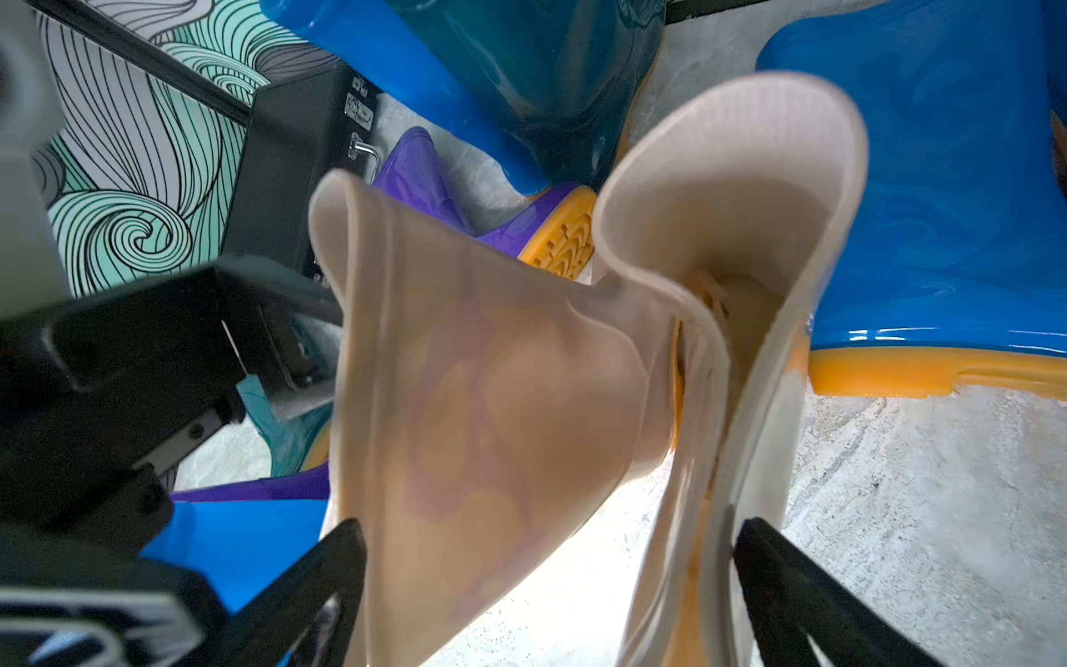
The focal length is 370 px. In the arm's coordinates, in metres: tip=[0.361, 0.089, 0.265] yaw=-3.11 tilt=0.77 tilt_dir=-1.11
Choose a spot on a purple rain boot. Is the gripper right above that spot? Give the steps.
Purple rain boot: pixel (546, 237)
Going straight down, the gripper lands at: (655, 456)
Offset right in the picture ≈ -0.077 m
Offset up in the picture ≈ 0.180 m
Picture right, in the arm's axes = (cos(yaw), sin(yaw)) = (cos(-3.11), sin(-3.11)) = (-1.000, -0.032)
Picture up, in the arm's axes = (-sin(yaw), cos(yaw)) = (0.032, -1.000)
Move = offset right × picture right + offset up × picture up = -0.077 × (-1.000, -0.032) + 0.180 × (0.032, -1.000) = (0.083, -0.178) m
Goal = tip + move = (0.361, 0.089) + (0.083, -0.178) = (0.444, -0.089) m
Distance to move = √(0.083² + (-0.178)²) = 0.196 m
Lined up (within 0.02 m)? 0.196 ≥ 0.02, so no
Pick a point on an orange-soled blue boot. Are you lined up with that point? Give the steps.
Orange-soled blue boot: pixel (942, 309)
Going straight down, the gripper lands at: (655, 456)
Offset right in the picture ≈ 0.175 m
Offset up in the picture ≈ 0.089 m
Picture right, in the arm's axes = (cos(yaw), sin(yaw)) = (cos(-3.11), sin(-3.11)) = (-1.000, -0.032)
Picture up, in the arm's axes = (-sin(yaw), cos(yaw)) = (0.032, -1.000)
Move = offset right × picture right + offset up × picture up = 0.175 × (-1.000, -0.032) + 0.089 × (0.032, -1.000) = (-0.172, -0.095) m
Goal = tip + move = (0.361, 0.089) + (-0.172, -0.095) = (0.189, -0.006) m
Distance to move = √((-0.172)² + (-0.095)²) = 0.196 m
Lined up (within 0.02 m)? 0.196 ≥ 0.02, so no
